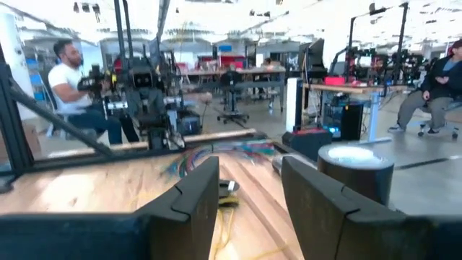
How far to the side of the end effector does the spool at column 350, row 163 lie?
(A) 6.1 inches left
(B) 6.1 inches right
=> B
Is the spool at column 350, row 163 still farther away than 4 inches along the line the tool tip is pointing?
(A) No
(B) Yes
=> B
